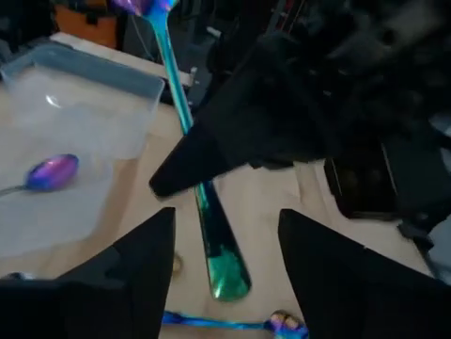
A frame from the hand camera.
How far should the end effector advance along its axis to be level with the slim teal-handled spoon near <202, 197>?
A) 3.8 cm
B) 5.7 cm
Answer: A
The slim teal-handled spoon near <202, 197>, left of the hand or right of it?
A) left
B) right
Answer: A
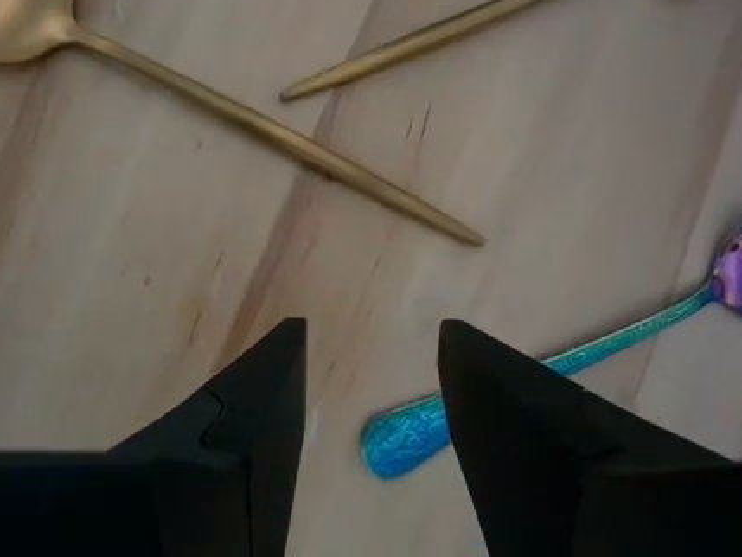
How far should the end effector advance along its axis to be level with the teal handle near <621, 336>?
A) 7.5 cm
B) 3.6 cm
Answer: A
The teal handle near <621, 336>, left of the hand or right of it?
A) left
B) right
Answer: B
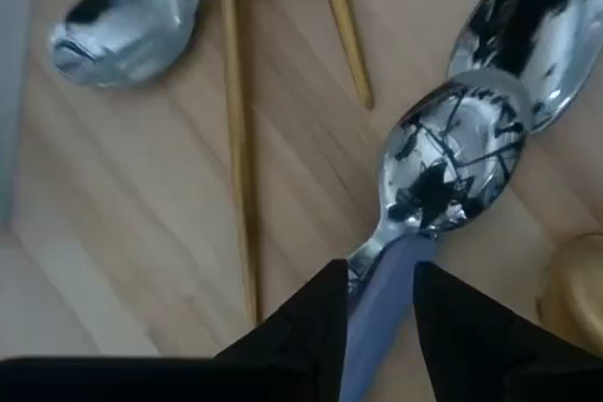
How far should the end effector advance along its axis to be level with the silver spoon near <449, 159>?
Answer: 0.6 cm
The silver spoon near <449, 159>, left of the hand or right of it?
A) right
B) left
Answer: A
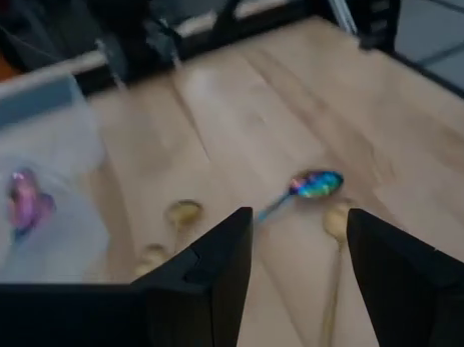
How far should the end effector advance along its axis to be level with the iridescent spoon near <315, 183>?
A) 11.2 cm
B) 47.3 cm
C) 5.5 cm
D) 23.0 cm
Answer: D
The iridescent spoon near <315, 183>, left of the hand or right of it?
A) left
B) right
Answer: B
